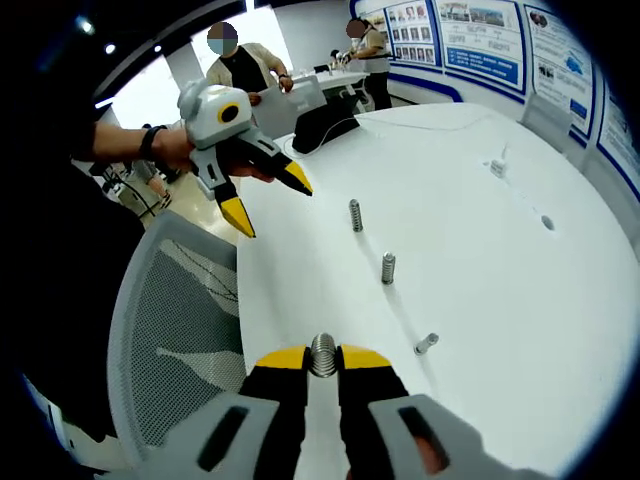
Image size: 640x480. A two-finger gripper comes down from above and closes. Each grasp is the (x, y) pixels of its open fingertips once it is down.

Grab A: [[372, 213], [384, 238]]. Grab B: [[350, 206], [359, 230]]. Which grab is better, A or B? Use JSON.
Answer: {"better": "B", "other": "misses"}

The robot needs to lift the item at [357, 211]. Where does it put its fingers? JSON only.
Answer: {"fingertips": [[346, 225], [366, 210]]}

